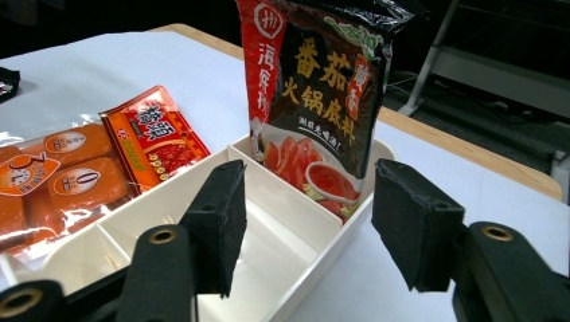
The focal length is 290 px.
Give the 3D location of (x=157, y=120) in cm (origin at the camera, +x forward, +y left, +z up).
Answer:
(37.0, 16.1, 5.2)

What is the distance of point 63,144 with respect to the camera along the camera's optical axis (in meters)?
0.311

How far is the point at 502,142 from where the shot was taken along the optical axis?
157.3cm

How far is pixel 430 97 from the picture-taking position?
1882mm

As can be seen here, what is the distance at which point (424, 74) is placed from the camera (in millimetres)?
1570

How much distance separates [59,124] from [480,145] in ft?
5.818

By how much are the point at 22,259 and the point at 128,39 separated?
0.472m

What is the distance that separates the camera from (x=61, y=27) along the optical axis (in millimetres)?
1115

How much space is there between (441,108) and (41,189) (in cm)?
197.8

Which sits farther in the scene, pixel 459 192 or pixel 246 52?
pixel 459 192

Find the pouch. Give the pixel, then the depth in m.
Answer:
[316, 87], 0.194 m

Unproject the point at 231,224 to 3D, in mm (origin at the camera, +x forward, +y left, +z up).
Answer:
(81, 15, -18)

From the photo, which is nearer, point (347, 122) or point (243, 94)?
point (347, 122)

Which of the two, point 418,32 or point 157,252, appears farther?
point 418,32

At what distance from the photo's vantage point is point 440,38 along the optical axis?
1439 mm

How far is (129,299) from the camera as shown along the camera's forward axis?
49 millimetres

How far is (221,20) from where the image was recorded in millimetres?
1519

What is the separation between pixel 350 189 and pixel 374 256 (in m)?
0.103
